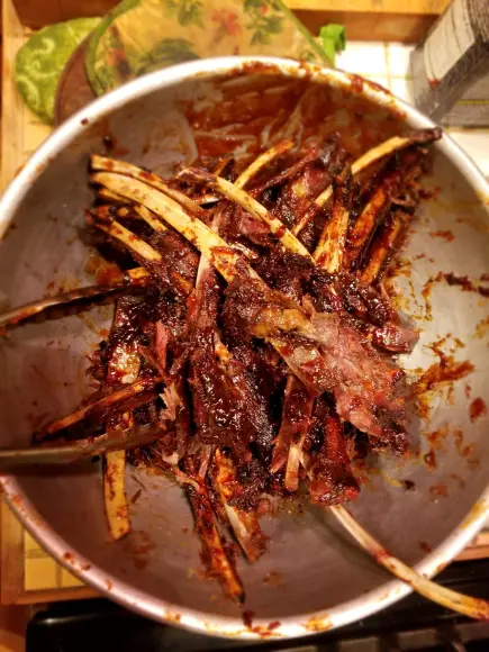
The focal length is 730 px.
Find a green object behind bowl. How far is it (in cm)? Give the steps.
Location: (48, 63)
Opposite edges: (26, 103), (77, 18)
Apparent size = sqrt((77 - 26)**2 + (103 - 18)**2) = 99 px
Physical size ~ 10.5 cm
Distance from the camera = focal length * physical size / apparent size = 730 * 10.5 / 99 = 77.4 cm
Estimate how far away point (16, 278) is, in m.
0.620
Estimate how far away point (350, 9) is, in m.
0.786
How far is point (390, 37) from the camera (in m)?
0.830
